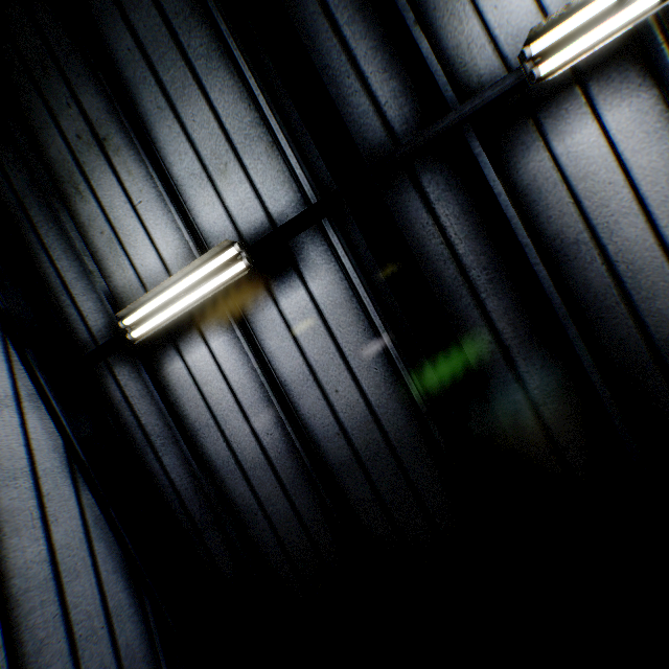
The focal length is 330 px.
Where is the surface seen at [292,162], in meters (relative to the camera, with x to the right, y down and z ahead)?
(-0.44, -1.78, 3.46)

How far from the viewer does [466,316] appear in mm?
3264

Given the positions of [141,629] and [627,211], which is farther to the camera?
[141,629]

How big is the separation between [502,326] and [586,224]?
1108mm

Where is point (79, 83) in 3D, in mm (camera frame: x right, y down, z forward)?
(-2989, -2952, 3928)

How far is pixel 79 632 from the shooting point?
333 cm

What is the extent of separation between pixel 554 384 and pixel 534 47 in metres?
2.73

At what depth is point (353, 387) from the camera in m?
3.64

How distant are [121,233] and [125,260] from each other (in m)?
0.33

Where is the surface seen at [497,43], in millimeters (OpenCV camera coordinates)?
(1408, -2523, 2898)

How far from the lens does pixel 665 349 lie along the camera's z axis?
9.56 ft

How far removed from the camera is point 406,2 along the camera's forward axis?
2.93 m

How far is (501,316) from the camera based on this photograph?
319cm

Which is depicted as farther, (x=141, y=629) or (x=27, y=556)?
(x=141, y=629)

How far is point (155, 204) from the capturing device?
391 centimetres

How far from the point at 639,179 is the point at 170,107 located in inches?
181

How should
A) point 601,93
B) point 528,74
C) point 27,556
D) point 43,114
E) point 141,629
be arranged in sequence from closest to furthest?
point 528,74 < point 601,93 < point 27,556 < point 141,629 < point 43,114

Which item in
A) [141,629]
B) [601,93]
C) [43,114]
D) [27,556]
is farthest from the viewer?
[43,114]

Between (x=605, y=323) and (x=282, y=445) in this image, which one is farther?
(x=282, y=445)

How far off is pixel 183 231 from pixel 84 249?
1.50 metres

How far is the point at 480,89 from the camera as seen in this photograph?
2.97 meters

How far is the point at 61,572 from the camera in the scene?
3.41 metres

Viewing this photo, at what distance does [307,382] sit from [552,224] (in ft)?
9.25
